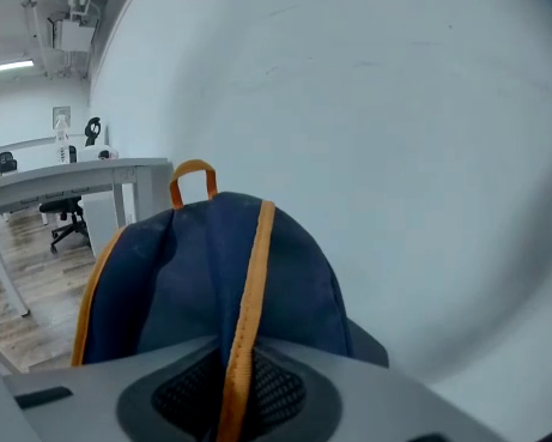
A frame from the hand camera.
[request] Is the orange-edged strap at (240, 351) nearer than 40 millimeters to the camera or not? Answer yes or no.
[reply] no
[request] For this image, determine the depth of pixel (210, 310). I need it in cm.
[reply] Maybe 9.3 centimeters.
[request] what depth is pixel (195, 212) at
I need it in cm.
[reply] 12.6 centimeters from the camera.
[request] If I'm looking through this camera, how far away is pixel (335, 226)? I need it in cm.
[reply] Estimated at 26.6 centimeters.
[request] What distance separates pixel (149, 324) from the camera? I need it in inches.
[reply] Somewhere near 3.4 inches.
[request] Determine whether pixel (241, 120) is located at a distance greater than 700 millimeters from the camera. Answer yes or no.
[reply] no
